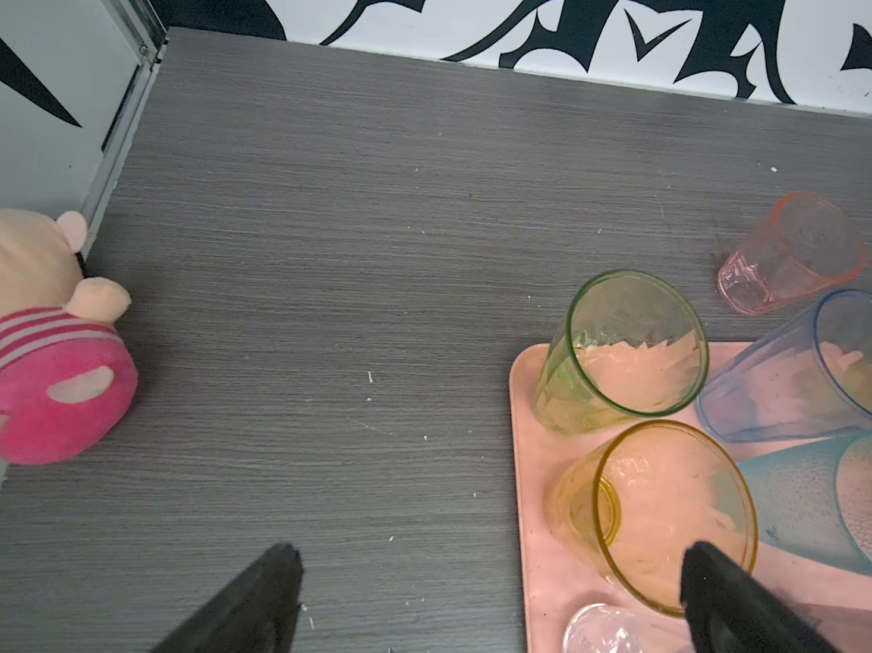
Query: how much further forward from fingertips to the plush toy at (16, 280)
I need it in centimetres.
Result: 19.3 cm
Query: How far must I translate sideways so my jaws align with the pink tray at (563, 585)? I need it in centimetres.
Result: right 6.0 cm
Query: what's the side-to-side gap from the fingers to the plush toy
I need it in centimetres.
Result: left 30.6 cm
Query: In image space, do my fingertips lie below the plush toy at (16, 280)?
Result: yes
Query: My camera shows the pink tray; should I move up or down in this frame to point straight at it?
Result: down
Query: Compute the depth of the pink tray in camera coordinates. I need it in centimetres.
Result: 29.8 cm
